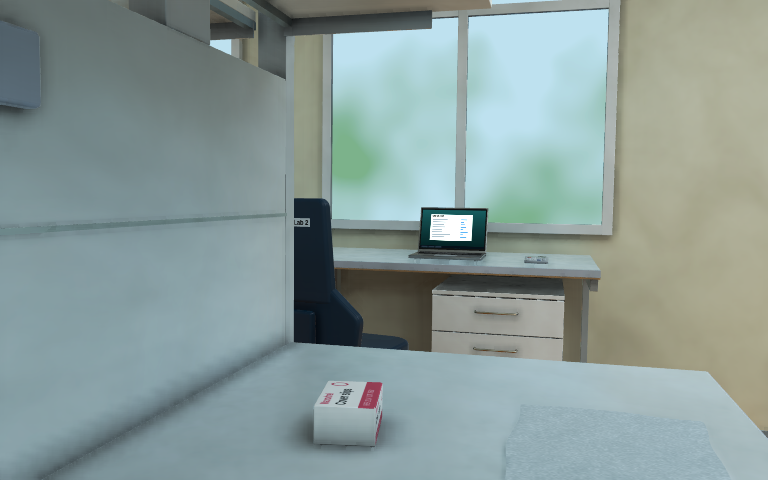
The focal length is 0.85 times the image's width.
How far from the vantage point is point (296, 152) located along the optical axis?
364.2 centimetres

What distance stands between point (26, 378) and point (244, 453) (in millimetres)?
230

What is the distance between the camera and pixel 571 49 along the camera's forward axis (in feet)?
10.63

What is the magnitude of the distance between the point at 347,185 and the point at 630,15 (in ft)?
5.41

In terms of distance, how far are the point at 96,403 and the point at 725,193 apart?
10.218 ft

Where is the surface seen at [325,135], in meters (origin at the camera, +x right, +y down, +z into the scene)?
(-0.317, -0.567, 3.552)

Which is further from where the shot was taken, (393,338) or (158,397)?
(393,338)

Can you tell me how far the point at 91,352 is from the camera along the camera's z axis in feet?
2.31

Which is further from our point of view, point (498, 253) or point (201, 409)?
point (498, 253)

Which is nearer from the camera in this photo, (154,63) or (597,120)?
(154,63)

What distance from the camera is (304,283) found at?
2173 mm

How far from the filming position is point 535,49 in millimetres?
3282

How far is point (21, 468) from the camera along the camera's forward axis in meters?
0.61

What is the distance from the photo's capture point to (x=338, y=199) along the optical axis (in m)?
3.59

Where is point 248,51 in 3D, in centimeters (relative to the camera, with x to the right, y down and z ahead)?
(-76.0, -105.8, 367.6)

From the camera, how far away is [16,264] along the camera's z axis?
0.60m

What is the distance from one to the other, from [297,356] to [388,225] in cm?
238.5

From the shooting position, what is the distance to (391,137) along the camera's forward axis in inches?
137.45

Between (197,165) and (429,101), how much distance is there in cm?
264.6

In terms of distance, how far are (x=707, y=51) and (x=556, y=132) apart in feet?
2.55

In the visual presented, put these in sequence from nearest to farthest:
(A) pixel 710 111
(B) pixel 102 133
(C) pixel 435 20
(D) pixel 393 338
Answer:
(B) pixel 102 133, (D) pixel 393 338, (A) pixel 710 111, (C) pixel 435 20

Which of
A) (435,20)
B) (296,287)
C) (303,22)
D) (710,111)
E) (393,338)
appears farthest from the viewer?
(435,20)

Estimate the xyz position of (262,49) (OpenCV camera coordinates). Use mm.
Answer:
(-224, -351, 1208)
